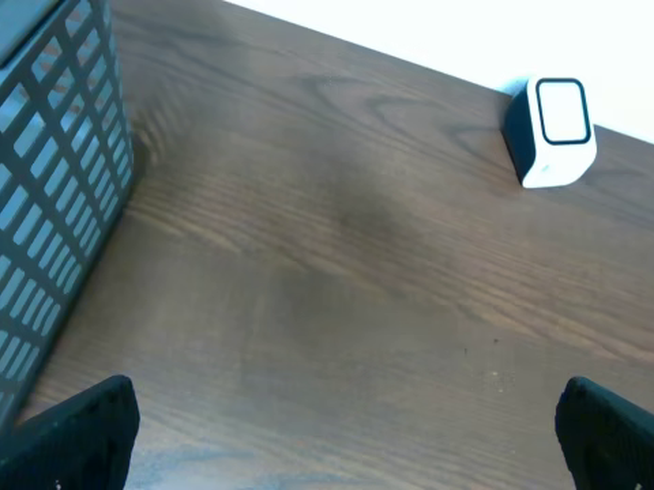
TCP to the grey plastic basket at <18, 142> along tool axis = 0.165 meters
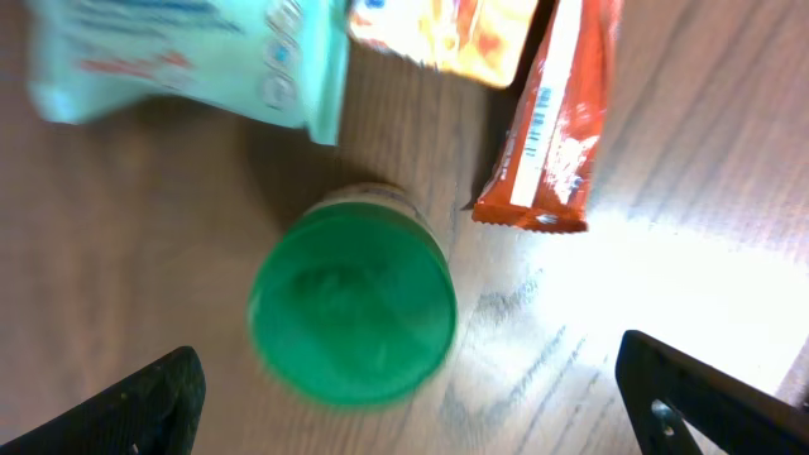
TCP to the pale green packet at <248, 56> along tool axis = 0.102 meters
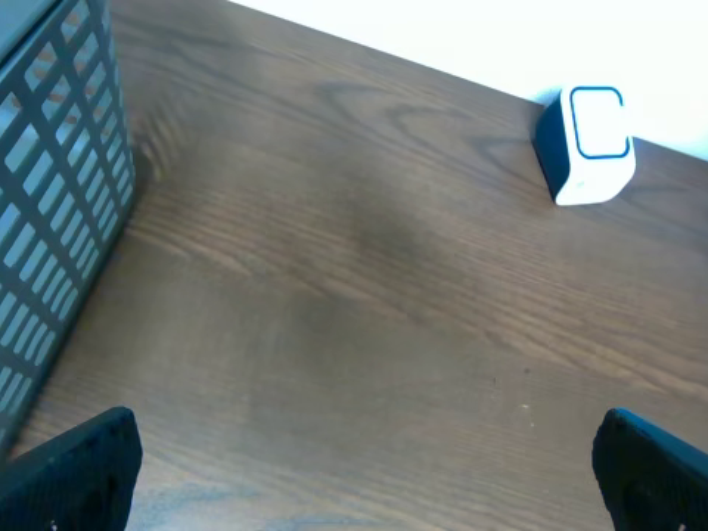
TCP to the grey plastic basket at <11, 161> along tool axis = 0.165 meters
